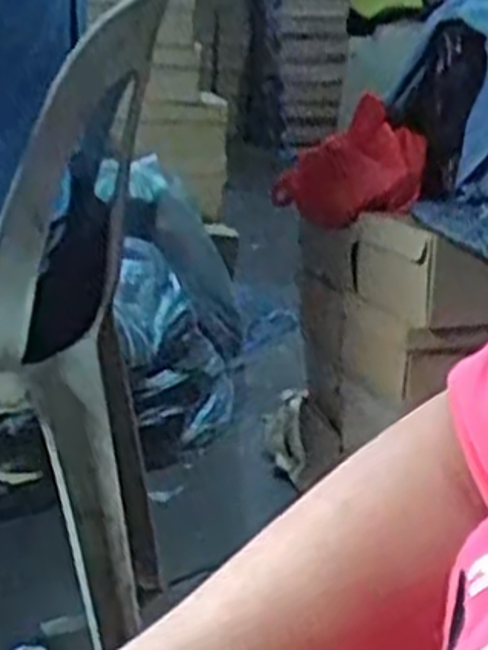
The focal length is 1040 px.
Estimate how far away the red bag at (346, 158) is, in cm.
122.8
